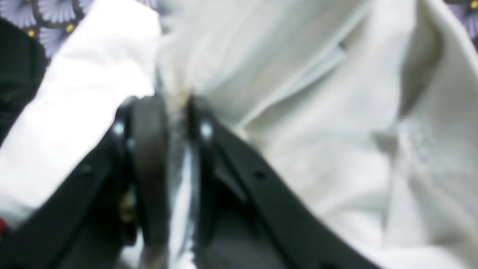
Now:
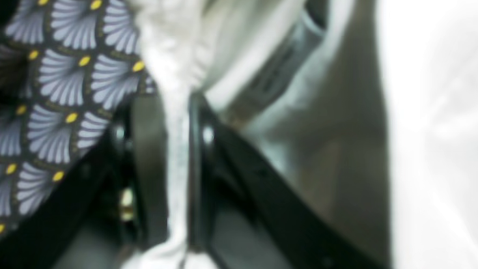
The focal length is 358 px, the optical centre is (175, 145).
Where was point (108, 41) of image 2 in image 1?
out of view
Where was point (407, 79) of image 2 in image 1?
[142, 8]
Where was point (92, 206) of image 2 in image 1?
on the gripper
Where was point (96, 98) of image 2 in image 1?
out of view
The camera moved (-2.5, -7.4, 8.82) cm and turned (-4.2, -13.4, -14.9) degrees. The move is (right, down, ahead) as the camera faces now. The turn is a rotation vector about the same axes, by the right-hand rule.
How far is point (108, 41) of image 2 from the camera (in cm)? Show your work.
In image 1: out of view, so can't triangulate
Estimated depth: about 16.2 cm
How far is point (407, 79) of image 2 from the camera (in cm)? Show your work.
In image 1: (142, 8)
Lens distortion: small
Corrected for the turn = (142, 8) rotated by (4.2, 13.4, 14.9) degrees = (268, -19)
Parallax in x = 268 - 407 = -139 px
Pixels from centre = 268 - 175 = 93 px
Depth = (focal length * move right - pixels from centre * move ahead) / parallax = (358 * (-2.5) - 93 * 8.82) / (-139) = (-895 - 820.26) / (-139) = -1715.26 / (-139) = 12.3 cm
